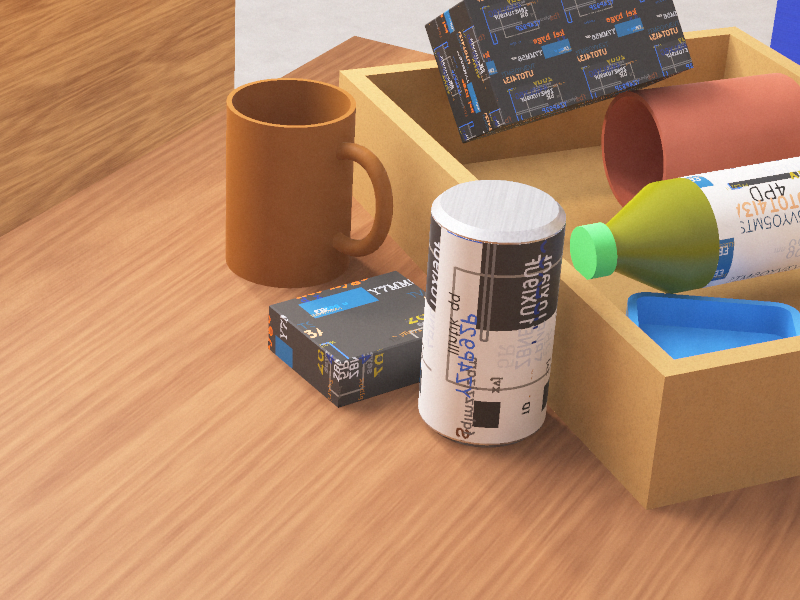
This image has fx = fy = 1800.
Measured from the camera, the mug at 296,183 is 102 centimetres away.
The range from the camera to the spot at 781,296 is 106 centimetres.
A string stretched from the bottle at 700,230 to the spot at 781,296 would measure 11 centimetres.
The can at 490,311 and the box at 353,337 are 10 centimetres apart.
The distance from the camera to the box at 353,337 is 94 centimetres.
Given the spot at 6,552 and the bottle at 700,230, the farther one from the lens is the bottle at 700,230.
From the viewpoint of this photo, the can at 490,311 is 87 centimetres away.
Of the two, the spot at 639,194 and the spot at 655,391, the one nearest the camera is the spot at 655,391.
